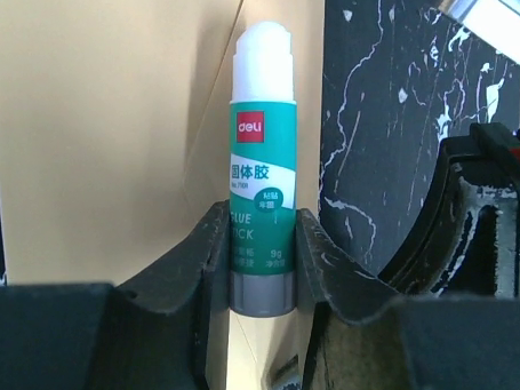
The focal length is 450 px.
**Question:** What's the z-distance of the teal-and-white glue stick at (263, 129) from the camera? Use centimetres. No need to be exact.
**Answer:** Somewhere near 12 cm.

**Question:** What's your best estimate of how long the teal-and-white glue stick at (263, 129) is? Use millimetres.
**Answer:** It comes to about 81 mm.

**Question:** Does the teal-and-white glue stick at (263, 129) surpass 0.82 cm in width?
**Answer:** Yes

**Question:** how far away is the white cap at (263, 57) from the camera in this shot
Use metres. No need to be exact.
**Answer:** 0.12 m, roughly.

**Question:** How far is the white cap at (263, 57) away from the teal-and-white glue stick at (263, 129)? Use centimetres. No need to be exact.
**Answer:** Somewhere around 2 cm.

